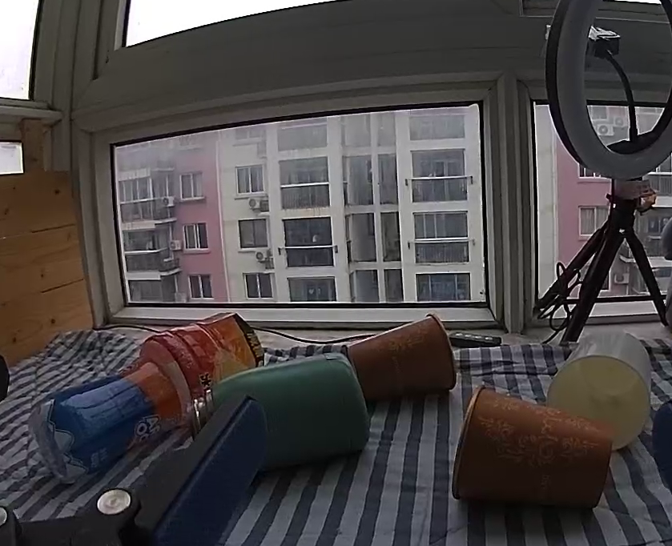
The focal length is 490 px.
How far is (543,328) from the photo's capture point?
61.4 centimetres

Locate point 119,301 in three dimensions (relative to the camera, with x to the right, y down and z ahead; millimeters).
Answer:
(-398, 52, 841)

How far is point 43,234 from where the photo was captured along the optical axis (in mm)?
691

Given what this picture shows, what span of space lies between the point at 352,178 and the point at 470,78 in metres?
0.222

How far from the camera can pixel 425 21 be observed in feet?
1.881

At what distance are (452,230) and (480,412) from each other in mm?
455

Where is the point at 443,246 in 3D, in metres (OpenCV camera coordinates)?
(0.152, -0.037, 0.693)

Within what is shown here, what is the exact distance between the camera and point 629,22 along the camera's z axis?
1.568ft

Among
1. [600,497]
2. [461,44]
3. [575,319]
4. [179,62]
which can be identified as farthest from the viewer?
[179,62]

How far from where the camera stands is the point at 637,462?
267 millimetres

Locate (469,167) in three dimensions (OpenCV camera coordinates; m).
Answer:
(0.182, -0.147, 0.657)

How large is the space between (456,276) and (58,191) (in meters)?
0.657

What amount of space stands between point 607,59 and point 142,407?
58.6cm

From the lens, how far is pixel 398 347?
41.8cm

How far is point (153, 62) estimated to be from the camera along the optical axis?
0.695 m

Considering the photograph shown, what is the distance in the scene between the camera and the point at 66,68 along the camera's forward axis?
2.388 feet

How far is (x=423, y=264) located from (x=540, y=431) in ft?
1.556

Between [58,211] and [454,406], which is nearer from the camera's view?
[454,406]

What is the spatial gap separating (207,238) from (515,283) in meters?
0.486

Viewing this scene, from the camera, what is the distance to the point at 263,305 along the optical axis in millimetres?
790

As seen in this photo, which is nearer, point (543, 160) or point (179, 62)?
point (543, 160)

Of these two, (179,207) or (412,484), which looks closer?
(412,484)

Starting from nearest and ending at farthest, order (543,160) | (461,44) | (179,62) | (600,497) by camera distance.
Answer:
(600,497), (461,44), (543,160), (179,62)
